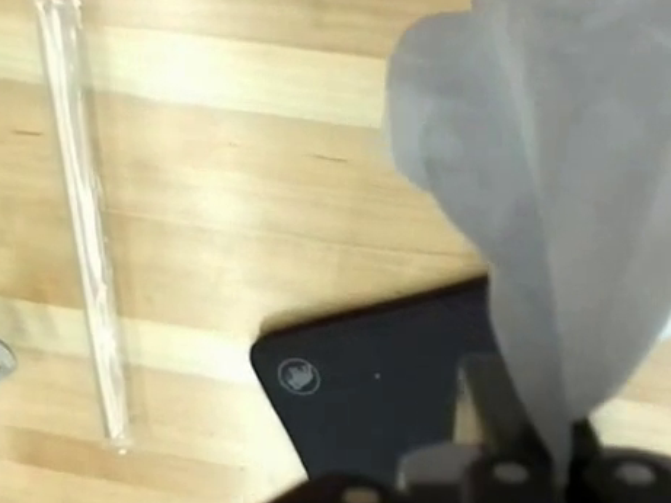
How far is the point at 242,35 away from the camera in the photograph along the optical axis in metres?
0.37

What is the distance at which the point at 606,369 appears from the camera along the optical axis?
0.513 ft

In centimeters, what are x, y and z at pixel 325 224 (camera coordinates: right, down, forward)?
(-0.4, -1.0, 40.7)

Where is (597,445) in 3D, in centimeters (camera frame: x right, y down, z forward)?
(3.4, 2.5, 13.7)

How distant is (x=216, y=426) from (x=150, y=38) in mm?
185

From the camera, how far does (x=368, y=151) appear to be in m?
0.39

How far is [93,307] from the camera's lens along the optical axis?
1.464ft

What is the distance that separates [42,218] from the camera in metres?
0.43

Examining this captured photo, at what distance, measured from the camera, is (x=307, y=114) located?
1.255 ft

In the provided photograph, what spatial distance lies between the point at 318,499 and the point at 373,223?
28.8 centimetres

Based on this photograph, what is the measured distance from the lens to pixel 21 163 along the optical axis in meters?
0.42

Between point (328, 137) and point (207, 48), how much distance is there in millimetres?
52

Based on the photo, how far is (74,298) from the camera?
0.45 m

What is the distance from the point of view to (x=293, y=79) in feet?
1.24

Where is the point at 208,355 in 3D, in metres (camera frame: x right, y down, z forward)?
(-0.054, 0.045, 0.455)

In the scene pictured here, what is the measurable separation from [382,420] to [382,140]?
4.76 inches

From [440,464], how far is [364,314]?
272mm

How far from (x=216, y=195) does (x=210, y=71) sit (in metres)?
0.05
